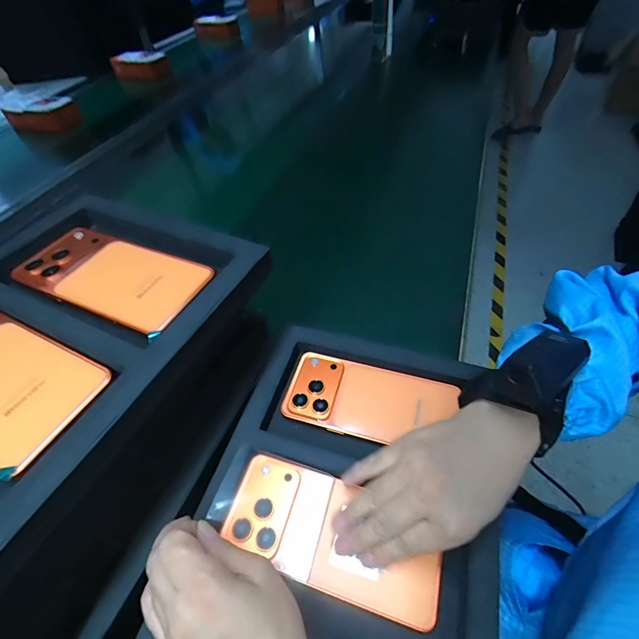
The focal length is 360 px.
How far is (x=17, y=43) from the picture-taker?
49.82 inches

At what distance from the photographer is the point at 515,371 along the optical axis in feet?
0.733

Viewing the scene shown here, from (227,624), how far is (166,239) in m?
0.275

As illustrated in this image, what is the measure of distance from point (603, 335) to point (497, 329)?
3.973 feet

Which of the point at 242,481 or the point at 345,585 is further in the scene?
the point at 242,481

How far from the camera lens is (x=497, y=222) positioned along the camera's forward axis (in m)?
1.698

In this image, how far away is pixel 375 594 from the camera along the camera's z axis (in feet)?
0.814

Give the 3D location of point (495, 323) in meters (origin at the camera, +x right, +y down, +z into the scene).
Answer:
(0.686, 0.016, 1.394)

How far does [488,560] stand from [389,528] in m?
0.072

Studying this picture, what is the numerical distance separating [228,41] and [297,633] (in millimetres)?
1909

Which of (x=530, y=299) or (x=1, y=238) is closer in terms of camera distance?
(x=1, y=238)

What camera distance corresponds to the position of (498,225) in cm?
169.7

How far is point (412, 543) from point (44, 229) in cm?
40.0

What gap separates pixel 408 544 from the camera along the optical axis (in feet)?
0.791

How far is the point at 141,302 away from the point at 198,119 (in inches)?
81.30

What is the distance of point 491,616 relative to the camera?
0.230m

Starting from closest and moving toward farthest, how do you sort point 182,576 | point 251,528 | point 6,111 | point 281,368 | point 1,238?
point 182,576, point 251,528, point 281,368, point 1,238, point 6,111

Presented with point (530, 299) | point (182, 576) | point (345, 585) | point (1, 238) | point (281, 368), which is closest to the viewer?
point (182, 576)

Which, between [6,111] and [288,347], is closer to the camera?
[288,347]

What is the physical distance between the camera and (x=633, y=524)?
0.219 meters

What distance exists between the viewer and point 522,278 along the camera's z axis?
5.288 ft

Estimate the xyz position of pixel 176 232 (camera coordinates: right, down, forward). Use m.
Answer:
(-0.122, -0.074, 0.304)

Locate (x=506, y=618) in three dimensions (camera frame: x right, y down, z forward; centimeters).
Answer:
(17.8, 28.6, 34.2)
